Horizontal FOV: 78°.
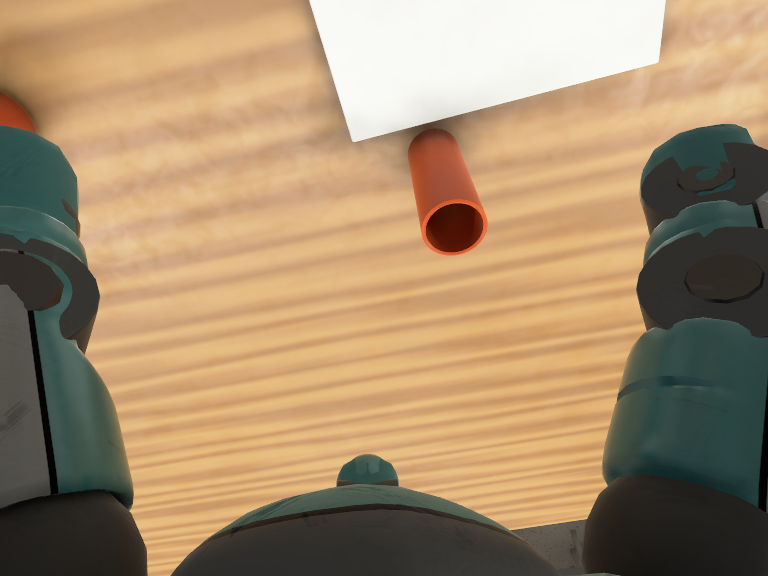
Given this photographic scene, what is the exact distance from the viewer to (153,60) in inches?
15.07

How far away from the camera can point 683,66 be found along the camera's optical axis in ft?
1.317

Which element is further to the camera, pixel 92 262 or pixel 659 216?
pixel 92 262

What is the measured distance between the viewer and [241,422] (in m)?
0.698

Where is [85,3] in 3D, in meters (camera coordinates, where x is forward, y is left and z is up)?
(0.356, 0.225, 0.214)

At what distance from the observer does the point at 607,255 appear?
1.728ft

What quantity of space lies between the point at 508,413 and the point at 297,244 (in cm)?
41.9

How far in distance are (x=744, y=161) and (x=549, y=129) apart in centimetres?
38.0

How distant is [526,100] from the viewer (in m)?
0.415

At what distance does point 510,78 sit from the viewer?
0.388m

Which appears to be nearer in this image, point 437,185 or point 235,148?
point 437,185

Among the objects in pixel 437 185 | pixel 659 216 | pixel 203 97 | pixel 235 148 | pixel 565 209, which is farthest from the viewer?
pixel 565 209

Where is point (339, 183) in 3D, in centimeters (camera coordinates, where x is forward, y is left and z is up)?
(45.8, 4.3, 10.1)

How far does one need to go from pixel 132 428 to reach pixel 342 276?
0.425 meters

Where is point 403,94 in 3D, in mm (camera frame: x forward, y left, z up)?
(393, -16, 161)

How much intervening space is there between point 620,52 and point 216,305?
1.543 ft

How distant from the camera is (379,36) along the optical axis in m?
0.364

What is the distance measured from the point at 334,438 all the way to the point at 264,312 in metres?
0.275

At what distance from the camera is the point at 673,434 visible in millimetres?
57

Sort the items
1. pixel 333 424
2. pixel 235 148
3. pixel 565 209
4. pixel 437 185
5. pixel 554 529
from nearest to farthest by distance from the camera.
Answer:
pixel 437 185, pixel 235 148, pixel 565 209, pixel 333 424, pixel 554 529

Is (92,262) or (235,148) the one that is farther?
(92,262)

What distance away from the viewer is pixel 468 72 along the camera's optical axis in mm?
384

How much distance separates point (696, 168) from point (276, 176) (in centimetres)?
40.7
